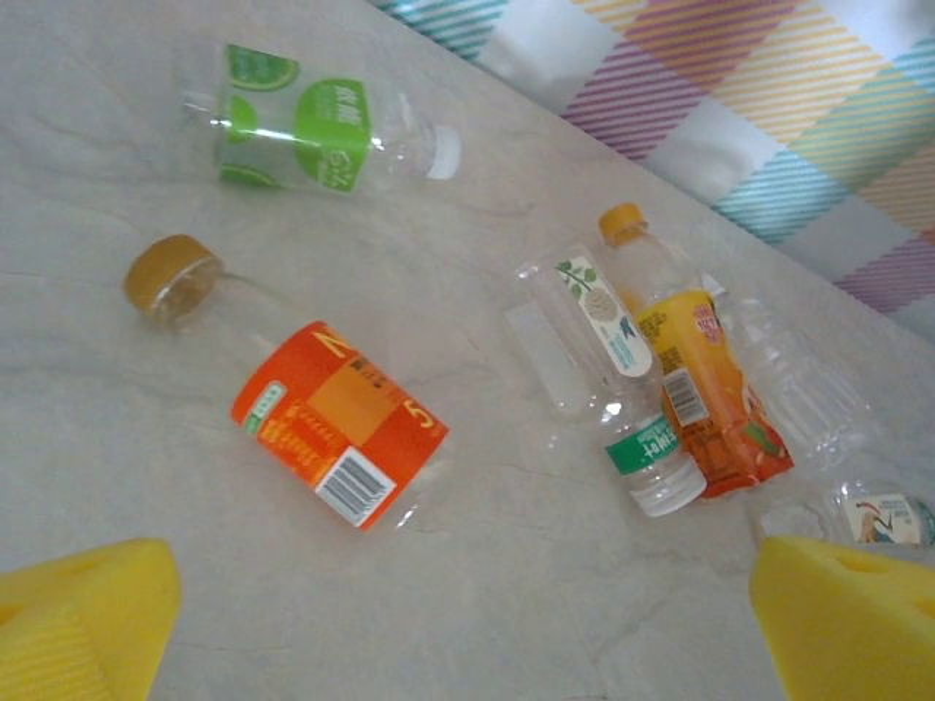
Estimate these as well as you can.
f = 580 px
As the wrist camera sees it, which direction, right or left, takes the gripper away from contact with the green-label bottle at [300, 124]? Right.
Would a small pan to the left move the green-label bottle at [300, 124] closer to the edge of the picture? No.
